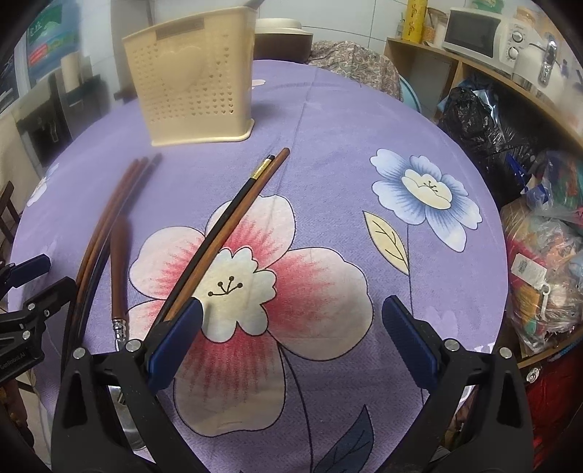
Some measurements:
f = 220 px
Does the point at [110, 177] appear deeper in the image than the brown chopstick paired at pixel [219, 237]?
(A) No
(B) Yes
(B) Yes

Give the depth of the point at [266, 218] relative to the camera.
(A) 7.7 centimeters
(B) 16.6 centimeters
(B) 16.6 centimeters

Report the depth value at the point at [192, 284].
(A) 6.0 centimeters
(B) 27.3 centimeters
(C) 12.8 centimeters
(C) 12.8 centimeters

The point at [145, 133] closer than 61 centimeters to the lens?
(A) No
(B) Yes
(B) Yes

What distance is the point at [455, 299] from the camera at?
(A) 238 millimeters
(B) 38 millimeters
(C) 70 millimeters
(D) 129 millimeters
(D) 129 millimeters

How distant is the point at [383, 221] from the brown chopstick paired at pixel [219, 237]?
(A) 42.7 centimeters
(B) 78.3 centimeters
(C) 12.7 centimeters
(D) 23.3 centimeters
(C) 12.7 centimeters

